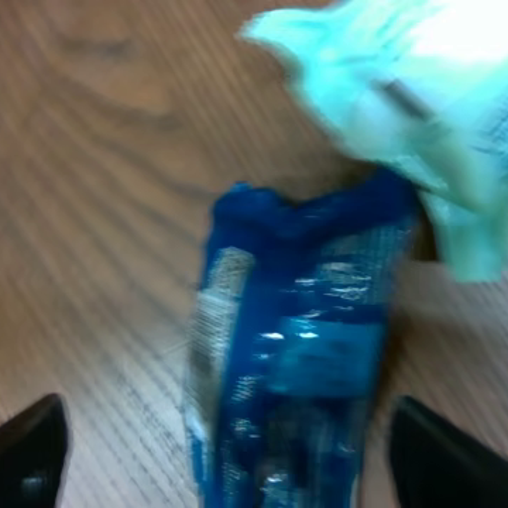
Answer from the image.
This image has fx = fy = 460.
Measured along the approach axis, the fingertips are short of the crinkled blue wrapper by 1.5 centimeters.
In the camera picture, the jaws need to travel toward the crinkled blue wrapper by going up.
The side-to-side move that centers the gripper on the crinkled blue wrapper is 1.4 centimeters right.
